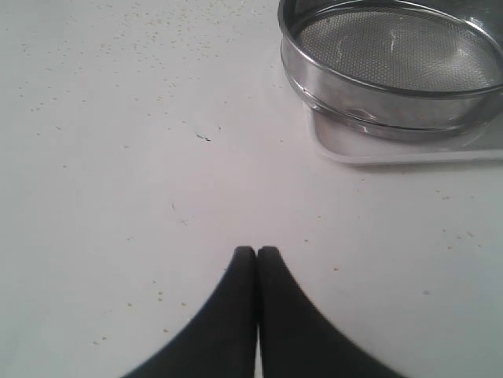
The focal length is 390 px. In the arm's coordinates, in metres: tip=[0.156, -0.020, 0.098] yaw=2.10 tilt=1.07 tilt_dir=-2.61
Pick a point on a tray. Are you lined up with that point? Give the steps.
Tray: at (409, 150)
Where the gripper would land if lowered straight down: (256, 370)
Gap right in the picture ~ 0.120 m
Gap up in the picture ~ 0.153 m
Picture right, in the arm's axes = (cos(yaw), sin(yaw)) = (cos(2.10), sin(2.10)) = (-0.505, 0.863)
Picture up, in the arm's axes = (-sin(yaw), cos(yaw)) = (-0.863, -0.505)
Move = gap right * picture right + gap up * picture up = 0.120 * (-0.505, 0.863) + 0.153 * (-0.863, -0.505) = (-0.193, 0.026) m
New position = tip + move = (0.156, -0.020) + (-0.193, 0.026) = (-0.037, 0.006) m
Length of the move = sqrt((-0.193)**2 + 0.026**2) = 0.195 m
Lined up (within 0.02 m)? 0.195 >= 0.02, so no
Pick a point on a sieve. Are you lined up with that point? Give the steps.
Sieve: at (393, 63)
Where the gripper would land if lowered straight down: (256, 370)
Gap right in the picture ~ 0.125 m
Gap up in the picture ~ 0.245 m
Picture right, in the arm's axes = (cos(yaw), sin(yaw)) = (cos(2.10), sin(2.10)) = (-0.505, 0.863)
Picture up, in the arm's axes = (-sin(yaw), cos(yaw)) = (-0.863, -0.505)
Move = gap right * picture right + gap up * picture up = 0.125 * (-0.505, 0.863) + 0.245 * (-0.863, -0.505) = (-0.275, -0.016) m
New position = tip + move = (0.156, -0.020) + (-0.275, -0.016) = (-0.119, -0.036) m
Length of the move = sqrt((-0.275)**2 + (-0.016)**2) = 0.275 m
Lined up (within 0.02 m)? 0.275 >= 0.02, so no
